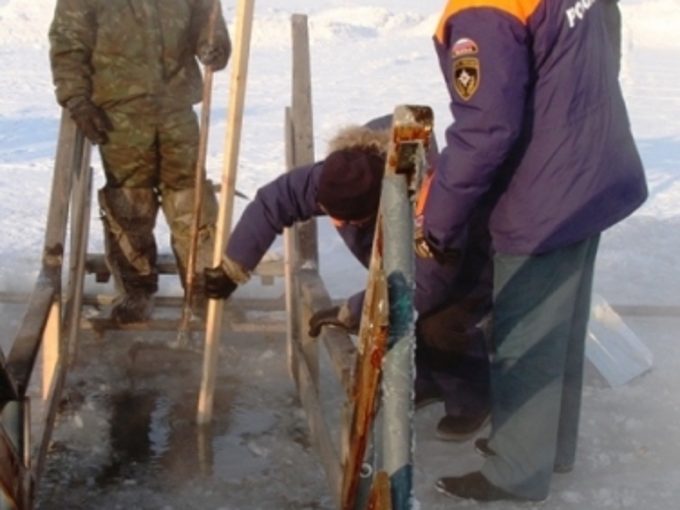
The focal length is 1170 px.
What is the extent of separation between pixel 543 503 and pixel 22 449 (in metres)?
1.57

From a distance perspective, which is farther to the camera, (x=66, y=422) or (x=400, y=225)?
(x=66, y=422)

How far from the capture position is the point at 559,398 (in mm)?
3537

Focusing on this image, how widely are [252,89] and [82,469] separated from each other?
9.26m

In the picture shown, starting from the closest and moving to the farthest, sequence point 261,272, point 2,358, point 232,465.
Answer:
point 2,358 < point 232,465 < point 261,272

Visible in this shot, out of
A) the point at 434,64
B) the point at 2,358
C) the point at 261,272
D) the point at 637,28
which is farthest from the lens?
the point at 637,28

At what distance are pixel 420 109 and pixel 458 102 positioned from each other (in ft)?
2.45

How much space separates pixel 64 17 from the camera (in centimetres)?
473

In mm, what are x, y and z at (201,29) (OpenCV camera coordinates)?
(-590, -963, 4938)

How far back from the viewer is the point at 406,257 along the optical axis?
249 cm

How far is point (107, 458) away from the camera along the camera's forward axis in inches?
153

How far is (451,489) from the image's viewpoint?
3.64 metres

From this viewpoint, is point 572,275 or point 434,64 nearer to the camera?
point 572,275

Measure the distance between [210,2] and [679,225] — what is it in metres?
3.69

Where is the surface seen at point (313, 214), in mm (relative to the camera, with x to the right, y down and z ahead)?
(-85, -132, 3768)

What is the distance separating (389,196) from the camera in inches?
98.2

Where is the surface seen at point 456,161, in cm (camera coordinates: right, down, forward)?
(31, -25, 314)

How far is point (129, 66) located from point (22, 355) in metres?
1.77

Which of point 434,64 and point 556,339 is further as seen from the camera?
point 434,64

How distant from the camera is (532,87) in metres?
3.20

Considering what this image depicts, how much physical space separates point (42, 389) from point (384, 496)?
2180mm

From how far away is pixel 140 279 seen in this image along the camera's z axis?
203 inches

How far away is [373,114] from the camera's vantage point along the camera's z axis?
1087cm
